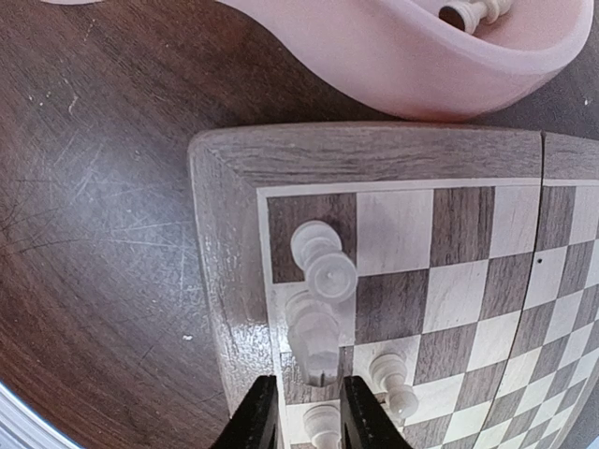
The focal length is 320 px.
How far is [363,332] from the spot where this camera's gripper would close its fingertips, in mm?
36

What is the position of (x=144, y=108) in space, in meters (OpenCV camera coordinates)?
(-0.065, -0.046, 0.113)

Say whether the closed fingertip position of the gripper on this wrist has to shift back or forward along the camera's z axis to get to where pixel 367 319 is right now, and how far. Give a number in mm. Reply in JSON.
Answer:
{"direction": "forward", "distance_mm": 25}

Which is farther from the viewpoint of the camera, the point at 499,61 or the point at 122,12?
the point at 122,12

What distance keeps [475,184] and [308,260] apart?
0.07 meters

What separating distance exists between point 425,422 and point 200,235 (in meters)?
0.15

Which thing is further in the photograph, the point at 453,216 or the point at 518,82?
the point at 453,216

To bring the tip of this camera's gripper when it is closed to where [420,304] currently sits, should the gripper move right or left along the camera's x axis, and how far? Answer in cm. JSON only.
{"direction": "right", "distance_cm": 4.5}

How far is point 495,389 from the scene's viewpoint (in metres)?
0.14

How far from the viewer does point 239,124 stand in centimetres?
11.9

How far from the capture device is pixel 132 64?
0.352ft

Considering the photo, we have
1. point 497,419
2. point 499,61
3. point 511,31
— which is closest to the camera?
point 499,61

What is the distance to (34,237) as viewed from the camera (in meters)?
0.12

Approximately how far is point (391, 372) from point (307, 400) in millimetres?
40

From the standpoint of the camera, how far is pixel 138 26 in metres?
0.10

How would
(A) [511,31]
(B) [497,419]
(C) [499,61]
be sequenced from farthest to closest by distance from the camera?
(B) [497,419] → (A) [511,31] → (C) [499,61]

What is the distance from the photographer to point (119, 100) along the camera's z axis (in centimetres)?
11.0

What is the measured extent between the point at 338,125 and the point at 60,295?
15.4 cm

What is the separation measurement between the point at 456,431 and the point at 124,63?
0.26 metres

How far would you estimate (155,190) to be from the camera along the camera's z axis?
12.1 centimetres

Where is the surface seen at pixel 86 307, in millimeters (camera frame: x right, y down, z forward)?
(-108, 43, 129)

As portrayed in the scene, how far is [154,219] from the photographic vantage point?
12.4cm

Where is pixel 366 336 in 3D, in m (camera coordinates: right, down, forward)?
(0.025, 0.045, 0.119)

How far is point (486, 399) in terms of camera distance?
0.14 metres

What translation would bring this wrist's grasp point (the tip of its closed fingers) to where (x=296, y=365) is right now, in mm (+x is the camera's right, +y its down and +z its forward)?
(-5, 3, 27)

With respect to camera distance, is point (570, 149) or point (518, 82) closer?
point (518, 82)

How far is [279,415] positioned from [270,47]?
0.16m
